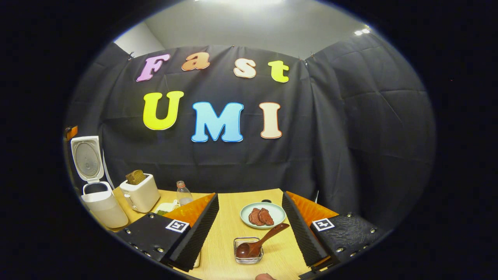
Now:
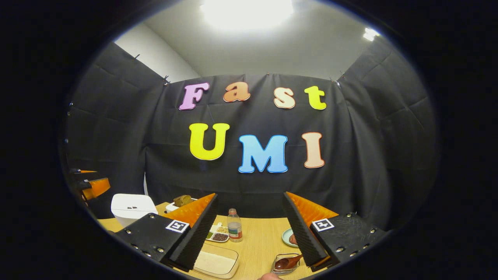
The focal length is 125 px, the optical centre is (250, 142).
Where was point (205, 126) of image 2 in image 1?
[159, 95]
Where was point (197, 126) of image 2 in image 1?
[151, 96]
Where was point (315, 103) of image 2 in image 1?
[277, 76]
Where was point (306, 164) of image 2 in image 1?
[263, 134]
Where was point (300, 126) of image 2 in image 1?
[259, 96]
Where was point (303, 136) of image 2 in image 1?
[261, 105]
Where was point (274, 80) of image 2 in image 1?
[238, 52]
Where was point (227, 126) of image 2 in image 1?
[181, 93]
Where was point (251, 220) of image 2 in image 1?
[207, 194]
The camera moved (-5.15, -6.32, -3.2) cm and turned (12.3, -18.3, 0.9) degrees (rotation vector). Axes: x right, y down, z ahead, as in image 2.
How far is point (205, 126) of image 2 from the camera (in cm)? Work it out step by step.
Same point in image 1: (159, 95)
Lens distortion: too large to triangulate
Depth by eye ≈ 93.9 cm
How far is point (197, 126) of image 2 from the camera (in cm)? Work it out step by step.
Same point in image 1: (151, 96)
Lens distortion: too large to triangulate
Depth by eye ≈ 93.5 cm
